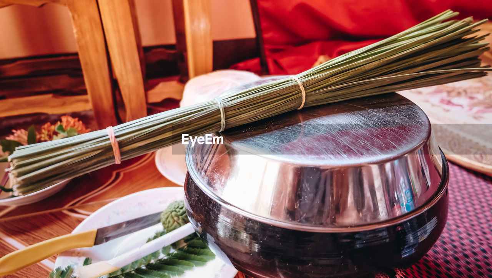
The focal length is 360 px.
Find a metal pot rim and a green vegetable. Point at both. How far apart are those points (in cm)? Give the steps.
Metal pot rim: pixel (332, 228), depth ≈ 25.2 cm
Green vegetable: pixel (174, 216), depth ≈ 39.6 cm
Offset in the image plane ≈ 14.2 cm
Depth offset = 39.6 − 25.2 = 14.4 cm
Total distance = √(offset in the image plane² + depth offset²) = √(14.2² + 14.4²) = 20.2 cm
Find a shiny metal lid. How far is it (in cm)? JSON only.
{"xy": [326, 164], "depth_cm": 25.5}
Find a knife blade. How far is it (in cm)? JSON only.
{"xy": [125, 228], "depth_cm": 40.7}
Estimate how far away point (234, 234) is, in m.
0.27
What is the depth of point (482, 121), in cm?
52.8
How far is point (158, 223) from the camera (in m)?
0.42
